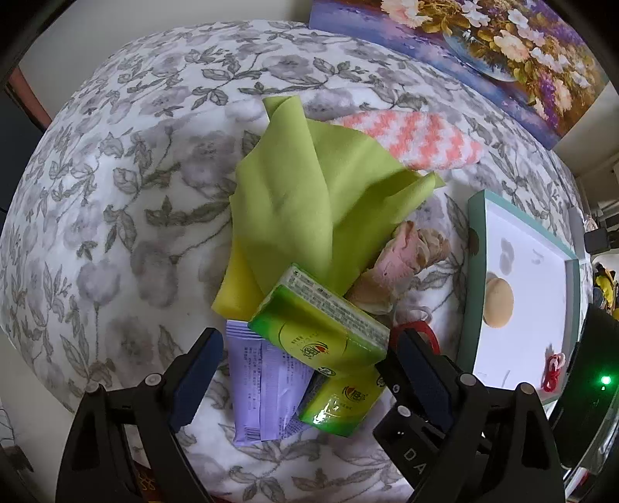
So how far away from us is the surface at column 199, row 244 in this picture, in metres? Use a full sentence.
The surface at column 199, row 244 lies at roughly 0.176 m from the camera.
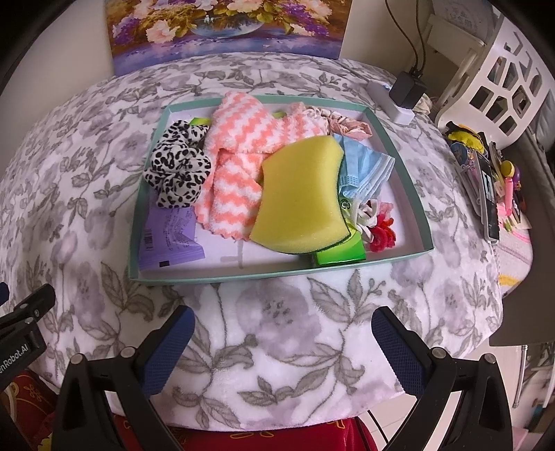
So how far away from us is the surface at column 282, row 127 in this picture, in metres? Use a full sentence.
The surface at column 282, row 127 lies at roughly 0.208 m from the camera.
